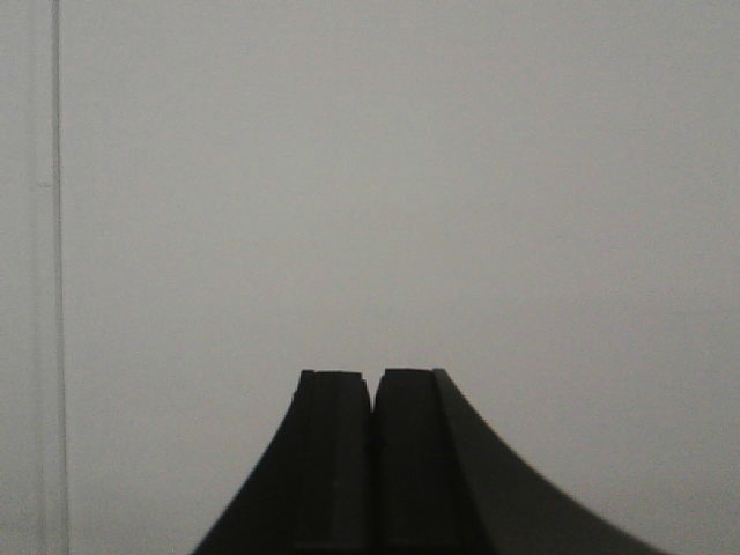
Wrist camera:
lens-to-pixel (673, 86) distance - 76.2 cm.
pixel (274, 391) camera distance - 81.2 cm.
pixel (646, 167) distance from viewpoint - 76.7 cm.
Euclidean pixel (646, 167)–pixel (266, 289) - 54.3 cm.
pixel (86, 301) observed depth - 82.7 cm.
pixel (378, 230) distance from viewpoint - 79.6 cm.
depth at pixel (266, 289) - 80.9 cm.
